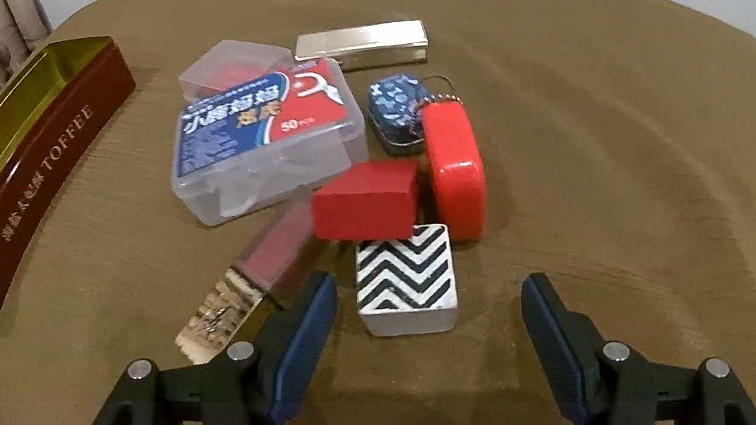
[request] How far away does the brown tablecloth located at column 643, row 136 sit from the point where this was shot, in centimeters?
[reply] 18.3 centimeters
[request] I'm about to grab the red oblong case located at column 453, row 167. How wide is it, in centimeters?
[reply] 1.8 centimeters
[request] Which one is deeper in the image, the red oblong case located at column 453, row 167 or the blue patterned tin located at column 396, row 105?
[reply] The blue patterned tin
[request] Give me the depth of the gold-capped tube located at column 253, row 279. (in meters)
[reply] 0.115 meters
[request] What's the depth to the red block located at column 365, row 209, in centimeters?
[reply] 10.9 centimeters
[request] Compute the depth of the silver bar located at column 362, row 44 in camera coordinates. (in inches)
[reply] 8.3 inches
